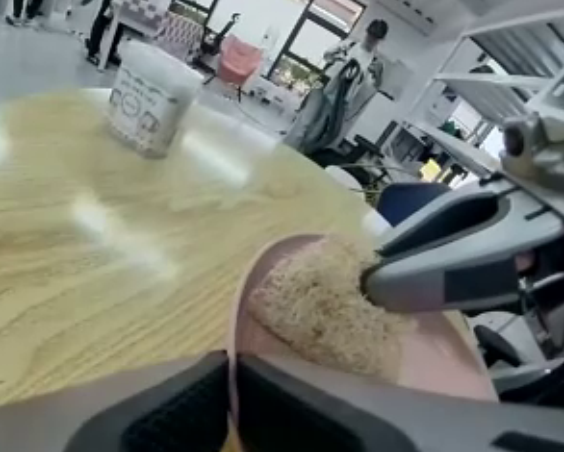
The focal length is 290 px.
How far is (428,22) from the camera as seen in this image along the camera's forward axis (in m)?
4.223

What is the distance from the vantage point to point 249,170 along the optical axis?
33.8 centimetres

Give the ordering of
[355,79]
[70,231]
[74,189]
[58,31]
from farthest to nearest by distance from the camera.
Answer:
[58,31] → [355,79] → [74,189] → [70,231]

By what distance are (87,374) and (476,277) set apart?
6.58 inches

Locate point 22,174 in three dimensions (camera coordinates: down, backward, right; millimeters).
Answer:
(-32, -138, -162)

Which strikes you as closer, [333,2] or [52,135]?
[52,135]

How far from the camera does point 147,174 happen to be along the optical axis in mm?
217

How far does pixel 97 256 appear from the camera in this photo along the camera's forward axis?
13.8 centimetres

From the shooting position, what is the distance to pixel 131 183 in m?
0.197

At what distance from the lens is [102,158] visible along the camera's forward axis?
0.196 m

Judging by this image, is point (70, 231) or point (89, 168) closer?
point (70, 231)

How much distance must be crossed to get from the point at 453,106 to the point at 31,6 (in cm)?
694.4

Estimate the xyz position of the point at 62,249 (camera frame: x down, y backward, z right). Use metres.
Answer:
(0.014, -0.127, -0.115)

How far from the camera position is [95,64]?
2.370m

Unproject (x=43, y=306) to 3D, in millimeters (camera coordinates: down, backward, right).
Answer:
(39, -102, -105)

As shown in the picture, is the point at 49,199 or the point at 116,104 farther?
the point at 116,104

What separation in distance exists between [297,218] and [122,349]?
228mm

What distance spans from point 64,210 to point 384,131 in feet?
18.626

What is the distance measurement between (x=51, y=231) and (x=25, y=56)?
9.929ft

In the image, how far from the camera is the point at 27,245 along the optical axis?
0.114 m

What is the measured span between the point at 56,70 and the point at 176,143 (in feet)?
8.846

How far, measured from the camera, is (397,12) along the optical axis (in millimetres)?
4197

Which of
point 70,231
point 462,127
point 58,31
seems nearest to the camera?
point 70,231
